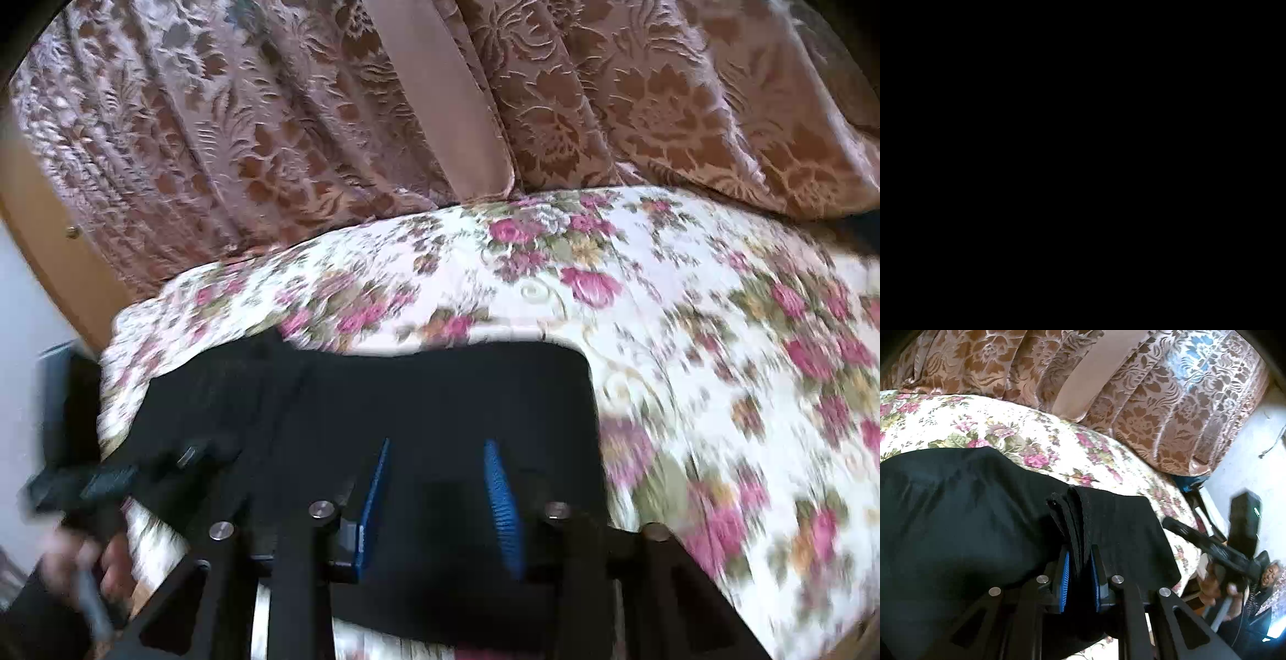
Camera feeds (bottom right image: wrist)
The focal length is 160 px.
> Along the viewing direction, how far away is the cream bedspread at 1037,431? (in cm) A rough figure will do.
~32 centimeters
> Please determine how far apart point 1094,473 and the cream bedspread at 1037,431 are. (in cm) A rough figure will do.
~16 centimeters
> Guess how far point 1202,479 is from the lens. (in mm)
~892 millimeters
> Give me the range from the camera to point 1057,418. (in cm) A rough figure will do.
~42 centimeters
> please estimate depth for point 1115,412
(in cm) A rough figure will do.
~49 centimeters
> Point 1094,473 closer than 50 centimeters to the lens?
Yes
